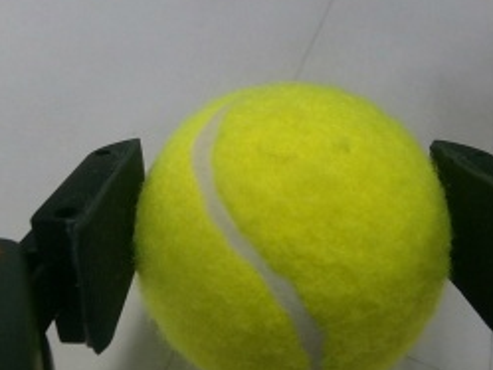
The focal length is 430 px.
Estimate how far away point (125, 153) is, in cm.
9.4
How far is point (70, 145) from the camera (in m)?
0.15
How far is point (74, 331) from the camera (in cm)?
7.7
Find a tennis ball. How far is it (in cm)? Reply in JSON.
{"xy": [294, 222], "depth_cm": 6.9}
